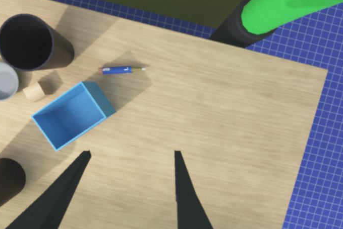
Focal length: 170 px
does the tool need to go right to center on the block
(yes/no) -> No
What move do the gripper fingers need, in their own frame, to reach the cup at pixel <33, 44>? -> That's 9.3 inches to the left, 1.1 inches up and 9.4 inches forward.
How far are the pincers' tips from the marker? -> I estimate 9.8 inches.
If I wanted my jaws lined up with the bin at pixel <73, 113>, how far would I slide sideways? -> 7.0 inches to the left, more or less.
left or right of the jaws: the bowl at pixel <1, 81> -> The bowl? left.
camera to the bin distance pls -> Maybe 14.3 inches.
